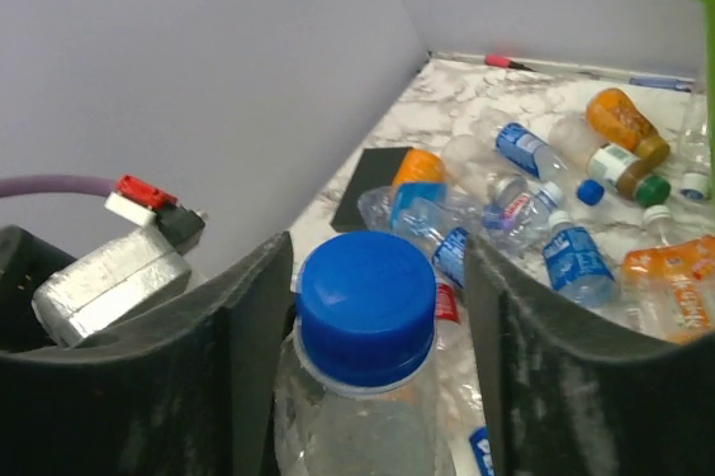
Question: how far away is the bottle at pixel (x=609, y=165) from the label at pixel (x=516, y=143)
I need it in inches. Reply in plain English.
Answer: Between the label at pixel (x=516, y=143) and the bottle at pixel (x=609, y=165), the distance is 4.9 inches.

Question: Across, is the bottle at pixel (x=609, y=165) bigger than 1.5 inches? Write 1 for yes and 0 for no.
Answer: 1

Question: Camera distance of the label at pixel (x=516, y=143), in inches? Reply in plain English.
Answer: The depth of the label at pixel (x=516, y=143) is 26.8 inches.

Question: Next: overall length of the bottle at pixel (x=609, y=165). I need it in inches. Reply in plain English.
Answer: In real life, the bottle at pixel (x=609, y=165) is about 6.8 inches long.

